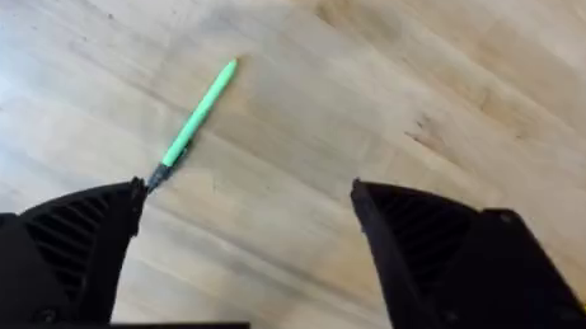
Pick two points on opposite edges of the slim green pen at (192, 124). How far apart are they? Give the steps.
True span ≈ 14.3 cm
Opposite edges: (151, 189), (234, 59)
Span in pixels = √((234 − 151)² + (189 − 59)²) = 154 px
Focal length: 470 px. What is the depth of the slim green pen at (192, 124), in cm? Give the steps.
Depth = focal length × true span ÷ span in pixels = 470 × 14.3 ÷ 154 = 43.6 cm
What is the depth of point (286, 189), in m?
0.458
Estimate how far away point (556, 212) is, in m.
0.499
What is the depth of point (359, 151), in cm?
45.4
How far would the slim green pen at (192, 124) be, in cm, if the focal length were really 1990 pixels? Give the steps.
Depth = focal length × true span ÷ span in pixels = 1990 × 14.3 ÷ 154 = 184.8 cm
